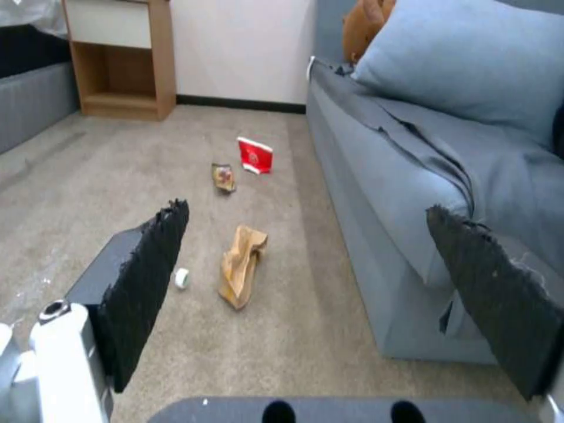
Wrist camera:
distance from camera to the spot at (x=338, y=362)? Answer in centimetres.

Roughly 56.3cm from the viewpoint.

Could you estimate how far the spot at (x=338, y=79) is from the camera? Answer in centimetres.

Looks like 98.8cm.

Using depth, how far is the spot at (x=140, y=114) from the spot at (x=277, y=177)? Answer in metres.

Looks like 0.861m.

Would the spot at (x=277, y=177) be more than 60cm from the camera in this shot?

Yes

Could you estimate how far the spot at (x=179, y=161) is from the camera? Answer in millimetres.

Maybe 1174mm.

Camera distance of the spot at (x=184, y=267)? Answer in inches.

28.4in, roughly.

